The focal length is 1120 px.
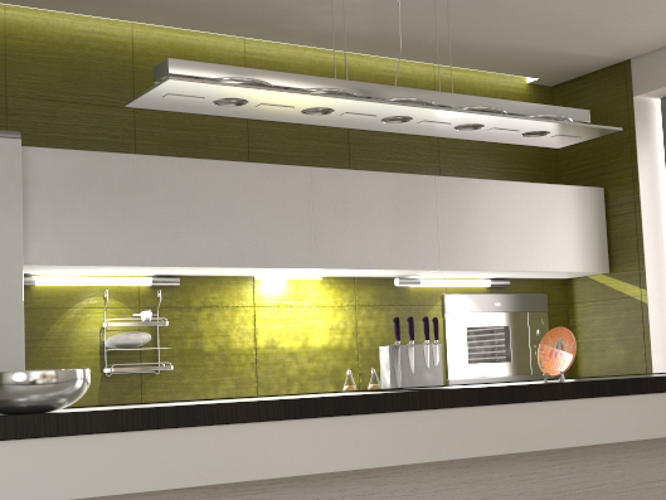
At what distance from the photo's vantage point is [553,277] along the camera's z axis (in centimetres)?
569

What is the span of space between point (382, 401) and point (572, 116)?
1426mm

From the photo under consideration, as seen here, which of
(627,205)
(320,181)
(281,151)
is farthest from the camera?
(627,205)

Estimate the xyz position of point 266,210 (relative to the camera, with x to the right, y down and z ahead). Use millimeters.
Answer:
(-270, -159, 4571)

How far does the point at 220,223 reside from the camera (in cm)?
446

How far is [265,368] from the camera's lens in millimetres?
4855

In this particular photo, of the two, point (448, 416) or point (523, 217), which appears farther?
point (523, 217)

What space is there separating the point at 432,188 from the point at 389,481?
2057 millimetres

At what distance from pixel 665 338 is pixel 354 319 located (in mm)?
1545

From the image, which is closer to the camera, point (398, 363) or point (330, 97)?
point (330, 97)

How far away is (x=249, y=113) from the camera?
3.40 meters

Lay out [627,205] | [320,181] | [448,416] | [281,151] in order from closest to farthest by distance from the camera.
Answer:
[448,416]
[320,181]
[281,151]
[627,205]

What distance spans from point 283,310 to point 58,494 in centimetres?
246

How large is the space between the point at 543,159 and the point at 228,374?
2138mm

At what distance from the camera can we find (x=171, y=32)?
190 inches

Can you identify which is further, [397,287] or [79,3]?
[397,287]

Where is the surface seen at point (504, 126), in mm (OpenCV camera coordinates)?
(572, -412, 3709)

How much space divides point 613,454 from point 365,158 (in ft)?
6.83

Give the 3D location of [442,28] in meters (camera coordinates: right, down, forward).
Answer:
(0.48, -0.97, 4.85)

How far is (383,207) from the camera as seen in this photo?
4.87m

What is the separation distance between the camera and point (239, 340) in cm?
481

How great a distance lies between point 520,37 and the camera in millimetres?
5023

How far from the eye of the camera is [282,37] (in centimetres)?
491
